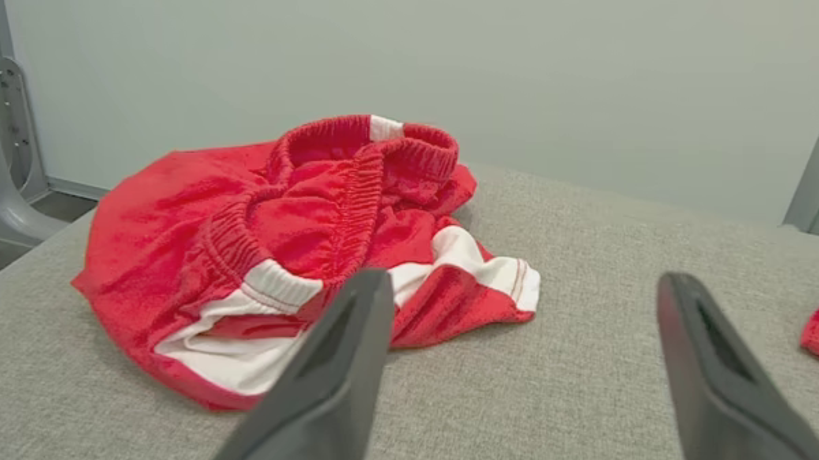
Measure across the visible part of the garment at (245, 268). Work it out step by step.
Physical size ≈ 17.8 cm
Endpoints: (96, 315), (467, 200)
Apparent size = √((467 − 96)² + (315 − 200)²) = 388 px
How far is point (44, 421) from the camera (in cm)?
23.6
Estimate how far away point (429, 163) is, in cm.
31.9
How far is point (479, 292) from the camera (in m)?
0.29
